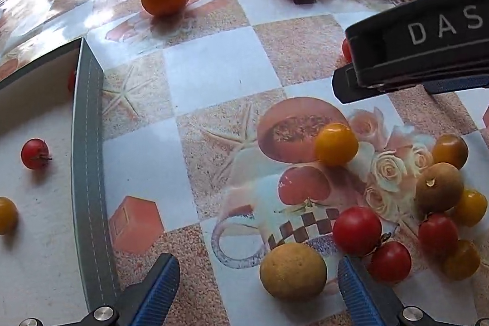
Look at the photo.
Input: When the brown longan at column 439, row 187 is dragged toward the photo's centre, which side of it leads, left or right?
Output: Left
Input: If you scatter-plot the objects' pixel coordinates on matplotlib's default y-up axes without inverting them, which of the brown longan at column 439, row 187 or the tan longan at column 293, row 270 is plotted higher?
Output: The tan longan
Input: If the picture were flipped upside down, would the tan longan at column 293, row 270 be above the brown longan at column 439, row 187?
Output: Yes
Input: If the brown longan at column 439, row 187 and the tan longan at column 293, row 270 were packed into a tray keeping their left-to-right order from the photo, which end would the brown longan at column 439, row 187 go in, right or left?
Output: Right
